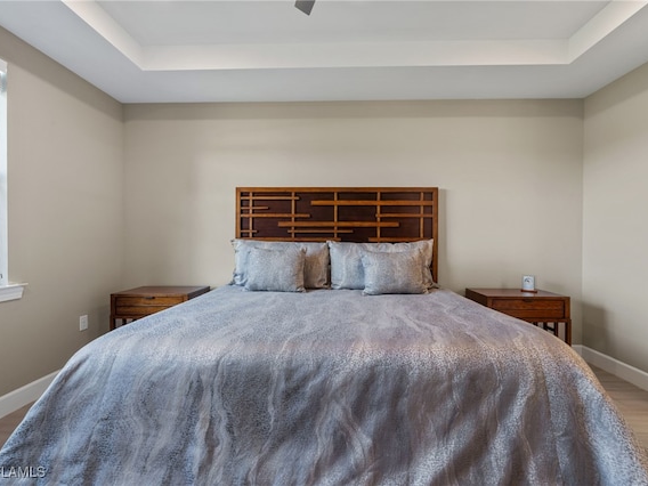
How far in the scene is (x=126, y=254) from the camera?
337 cm

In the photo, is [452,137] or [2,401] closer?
[2,401]

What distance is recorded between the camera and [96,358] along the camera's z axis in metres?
1.36

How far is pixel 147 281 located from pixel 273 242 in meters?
1.43

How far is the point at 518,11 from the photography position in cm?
220

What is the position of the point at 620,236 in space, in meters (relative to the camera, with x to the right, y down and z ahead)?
(2.47, -0.05, 2.71)

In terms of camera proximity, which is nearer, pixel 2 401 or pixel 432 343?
pixel 432 343

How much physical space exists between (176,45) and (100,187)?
142 cm

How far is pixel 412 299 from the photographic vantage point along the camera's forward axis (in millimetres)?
2300

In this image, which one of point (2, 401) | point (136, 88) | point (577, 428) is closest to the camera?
point (577, 428)

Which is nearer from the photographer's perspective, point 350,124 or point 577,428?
point 577,428

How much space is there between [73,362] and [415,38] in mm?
2858

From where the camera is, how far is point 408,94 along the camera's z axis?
3.02 m

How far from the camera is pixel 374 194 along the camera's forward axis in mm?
3176

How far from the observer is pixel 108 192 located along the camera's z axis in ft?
10.4

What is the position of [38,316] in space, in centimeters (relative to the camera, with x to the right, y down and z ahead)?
(-205, 53, 244)

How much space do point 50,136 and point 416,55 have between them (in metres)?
2.81

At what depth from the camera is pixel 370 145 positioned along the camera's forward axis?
10.5ft

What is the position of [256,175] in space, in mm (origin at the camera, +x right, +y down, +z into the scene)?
(-662, -667, 3285)

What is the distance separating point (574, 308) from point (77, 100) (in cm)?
479

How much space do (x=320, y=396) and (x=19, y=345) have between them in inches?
90.2

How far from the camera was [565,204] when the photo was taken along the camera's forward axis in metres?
3.11

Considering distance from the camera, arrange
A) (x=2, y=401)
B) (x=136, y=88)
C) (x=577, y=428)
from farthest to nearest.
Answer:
1. (x=136, y=88)
2. (x=2, y=401)
3. (x=577, y=428)
